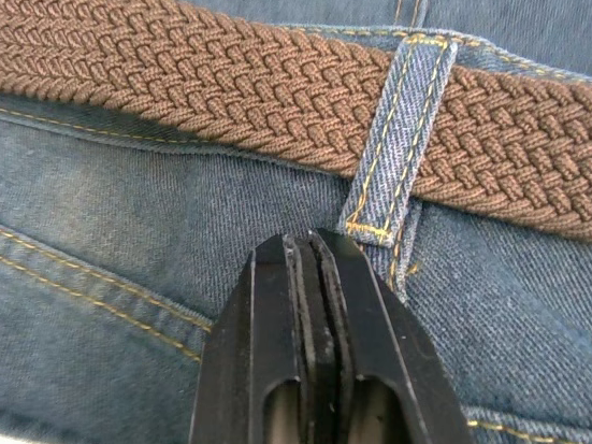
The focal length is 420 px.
- How far back from the lens is the surface at 70,285?
A. 18.8 cm
B. 10.5 cm
- B. 10.5 cm
- what is distance between the surface at 70,285 and the surface at 112,271
Report lengths in cm.
- 1.1 cm
- If I'm looking through this camera, how far away is the surface at 477,260?
A. 2.4 cm
B. 4.8 cm
C. 9.6 cm
- C. 9.6 cm
- Depth of the surface at 534,104 from the viewer?
A. 2.9 cm
B. 9.6 cm
C. 1.6 cm
D. 5.3 cm
- B. 9.6 cm
